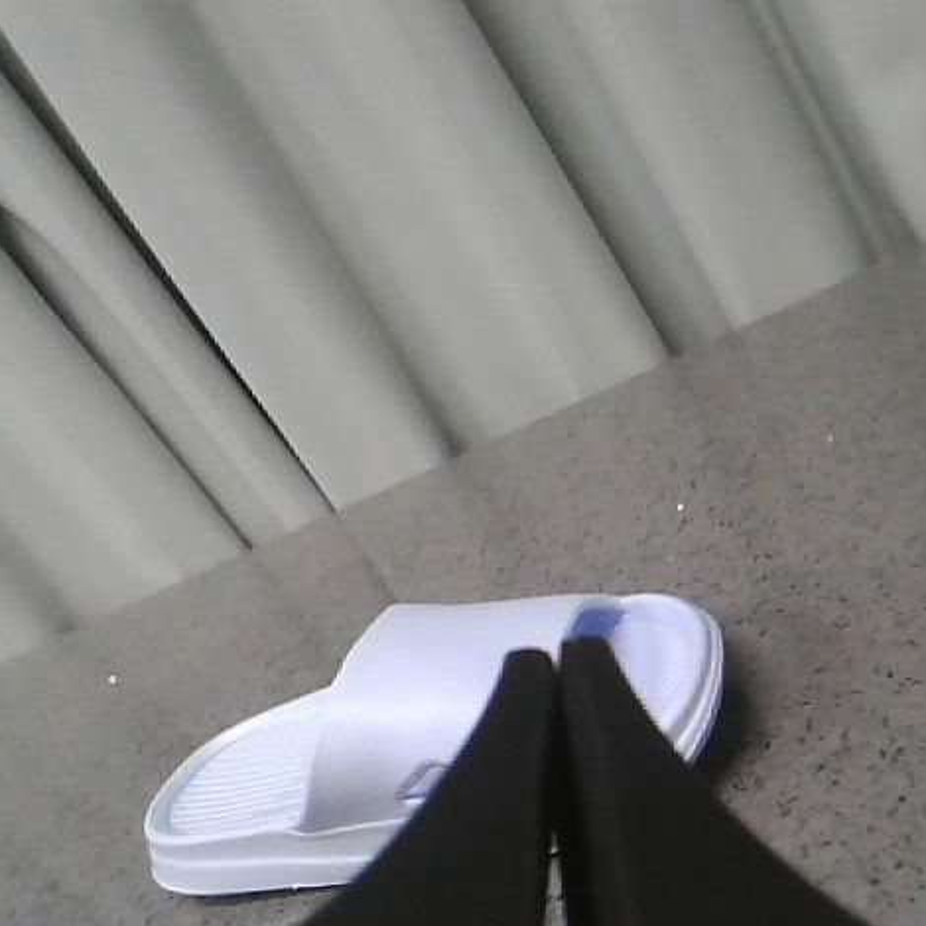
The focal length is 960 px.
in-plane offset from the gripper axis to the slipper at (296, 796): left 89 mm, down 157 mm
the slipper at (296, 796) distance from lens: 334 mm
